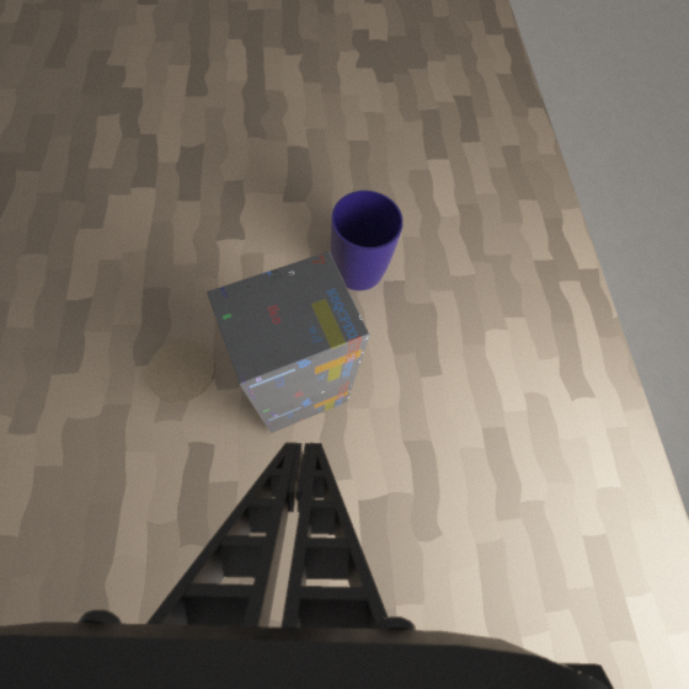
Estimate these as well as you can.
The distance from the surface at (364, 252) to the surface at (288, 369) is 232 mm.
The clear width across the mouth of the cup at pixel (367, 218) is 83 mm.
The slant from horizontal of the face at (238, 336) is 0°.
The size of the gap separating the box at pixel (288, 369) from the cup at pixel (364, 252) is 93 mm.
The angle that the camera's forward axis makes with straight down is 21°.
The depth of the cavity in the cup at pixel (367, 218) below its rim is 111 mm.
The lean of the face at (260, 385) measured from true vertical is 0°.
